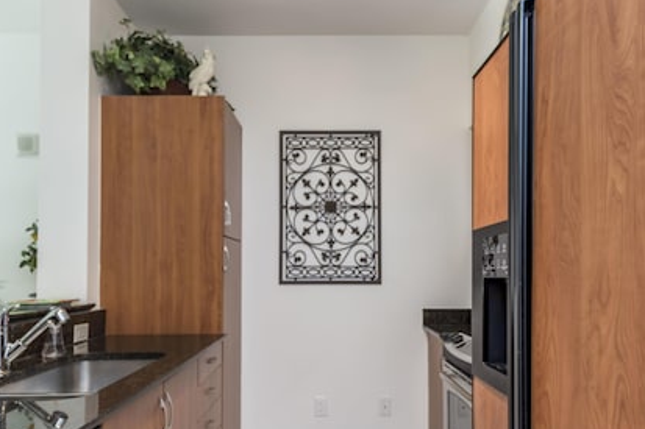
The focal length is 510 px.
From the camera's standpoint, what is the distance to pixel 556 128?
784 millimetres

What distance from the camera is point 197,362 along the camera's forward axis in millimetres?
2109

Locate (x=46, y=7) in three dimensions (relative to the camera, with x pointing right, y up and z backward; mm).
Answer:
(-1255, 946, -2486)

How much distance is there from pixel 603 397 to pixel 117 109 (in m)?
2.48

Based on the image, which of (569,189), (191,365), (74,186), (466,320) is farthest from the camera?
(466,320)

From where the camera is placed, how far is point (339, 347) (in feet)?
10.0

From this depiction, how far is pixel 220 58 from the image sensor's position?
3.21 m

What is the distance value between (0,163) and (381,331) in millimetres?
2373

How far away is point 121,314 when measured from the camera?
254 cm

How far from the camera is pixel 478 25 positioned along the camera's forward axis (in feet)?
9.48

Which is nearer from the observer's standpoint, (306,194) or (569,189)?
(569,189)

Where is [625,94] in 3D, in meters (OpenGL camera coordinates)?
(0.36, 0.14, -0.59)

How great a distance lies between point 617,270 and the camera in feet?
1.98

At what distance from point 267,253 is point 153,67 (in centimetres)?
119

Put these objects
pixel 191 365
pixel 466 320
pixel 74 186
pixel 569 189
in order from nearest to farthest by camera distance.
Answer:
pixel 569 189
pixel 191 365
pixel 74 186
pixel 466 320

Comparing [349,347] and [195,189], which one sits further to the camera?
[349,347]

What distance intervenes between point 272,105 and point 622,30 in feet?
8.85

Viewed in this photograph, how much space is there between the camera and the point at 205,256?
8.28 ft

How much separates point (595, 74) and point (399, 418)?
8.96 feet

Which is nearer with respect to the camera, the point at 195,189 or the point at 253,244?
the point at 195,189

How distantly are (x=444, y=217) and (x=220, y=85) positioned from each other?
62.3 inches

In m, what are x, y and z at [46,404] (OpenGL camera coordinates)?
(-0.68, -0.47, -1.30)

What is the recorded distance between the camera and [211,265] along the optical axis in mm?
2526
